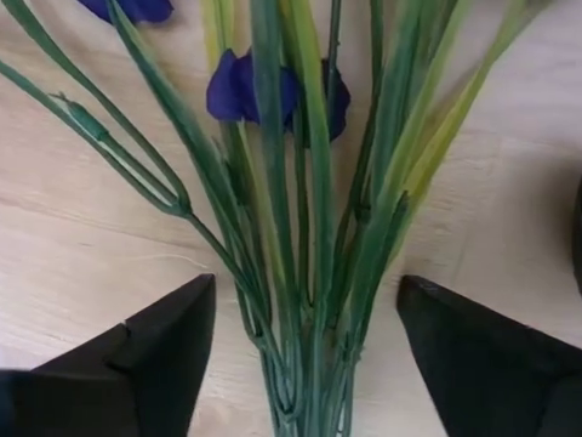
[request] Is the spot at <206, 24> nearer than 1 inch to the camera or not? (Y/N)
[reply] N
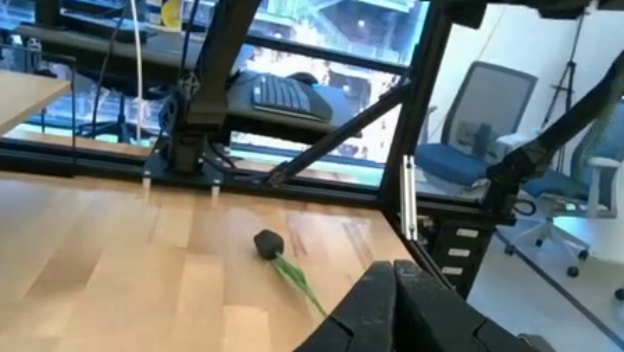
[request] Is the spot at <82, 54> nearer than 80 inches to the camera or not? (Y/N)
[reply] Y
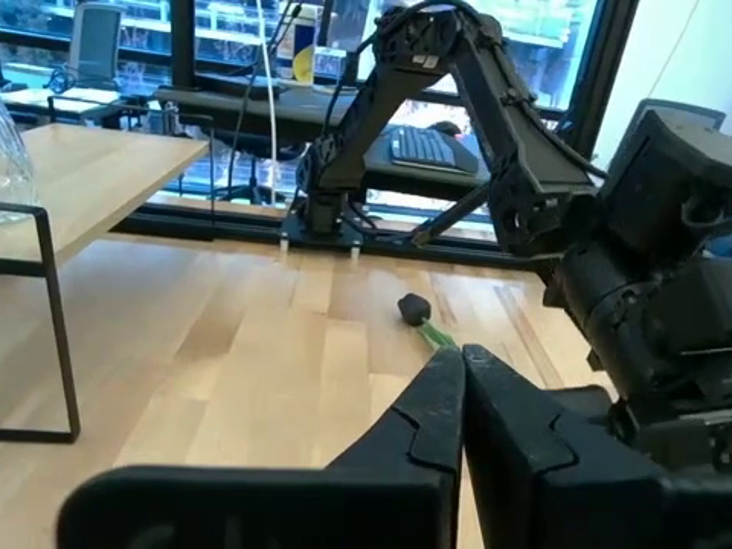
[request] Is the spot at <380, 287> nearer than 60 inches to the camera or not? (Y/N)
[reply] Y
